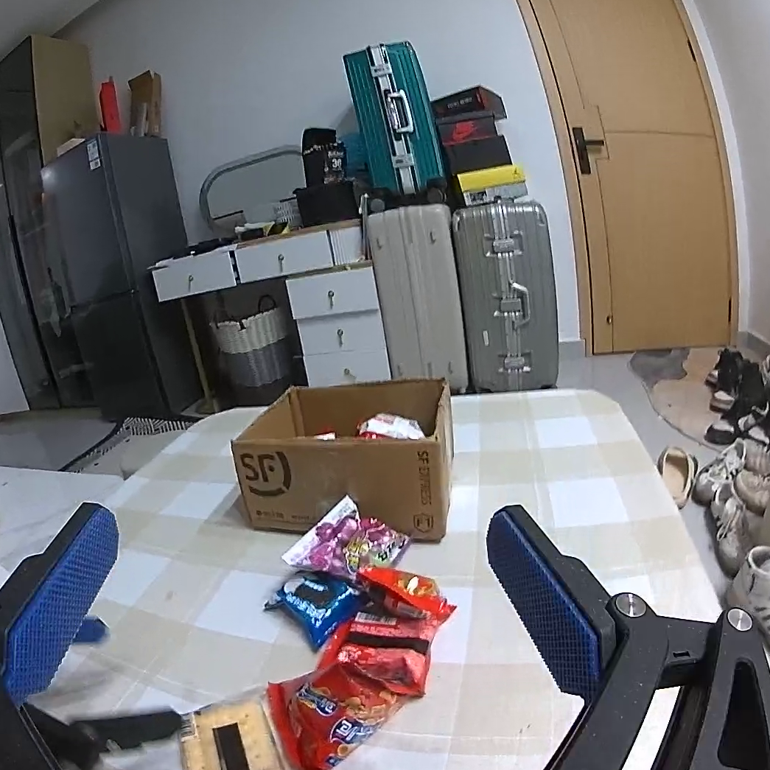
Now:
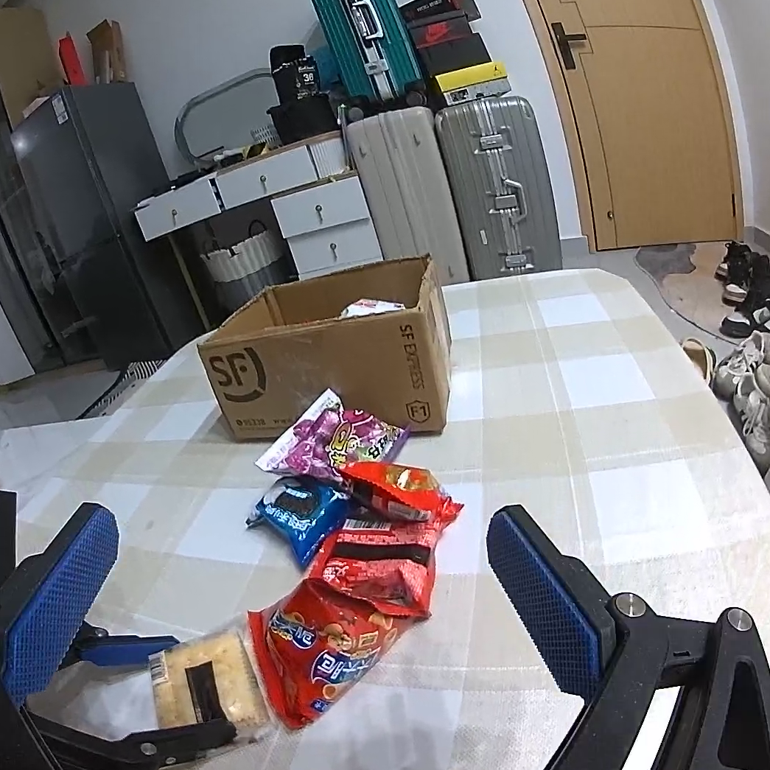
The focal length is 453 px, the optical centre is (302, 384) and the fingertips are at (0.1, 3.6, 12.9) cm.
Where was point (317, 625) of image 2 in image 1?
[340, 697]
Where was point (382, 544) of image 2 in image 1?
[389, 636]
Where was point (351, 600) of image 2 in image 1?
[368, 679]
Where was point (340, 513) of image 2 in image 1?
[352, 606]
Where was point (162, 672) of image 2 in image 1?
[192, 731]
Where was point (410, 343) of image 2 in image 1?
[425, 466]
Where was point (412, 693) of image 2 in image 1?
[406, 754]
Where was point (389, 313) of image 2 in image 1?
[410, 440]
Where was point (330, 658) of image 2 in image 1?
[347, 723]
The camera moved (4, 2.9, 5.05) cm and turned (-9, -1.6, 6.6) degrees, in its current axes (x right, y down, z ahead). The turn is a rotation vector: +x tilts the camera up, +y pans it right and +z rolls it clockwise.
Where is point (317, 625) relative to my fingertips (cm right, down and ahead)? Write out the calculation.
In image 1: (340, 697)
Lens distortion: too large to triangulate
Depth ≈ 19.2 cm
Right of the camera ≈ 0.7 cm
Down from the camera ≈ 11.4 cm
From the fingertips = (right, down, depth) − fingertips = (0.7, 11.4, 19.2) − (0.1, 3.6, 12.9) = (0.6, 7.8, 6.3) cm
Would closing now pinch that exact spot? no
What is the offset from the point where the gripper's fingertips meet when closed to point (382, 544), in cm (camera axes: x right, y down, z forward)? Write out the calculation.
In image 1: (389, 636)
Lens distortion: too large to triangulate
Depth ≈ 25.7 cm
Right of the camera ≈ 4.8 cm
Down from the camera ≈ 9.6 cm
From the fingertips = (right, down, depth) − fingertips = (4.8, 9.6, 25.7) − (0.1, 3.6, 12.9) = (4.7, 6.0, 12.8) cm
Would closing now pinch that exact spot? no
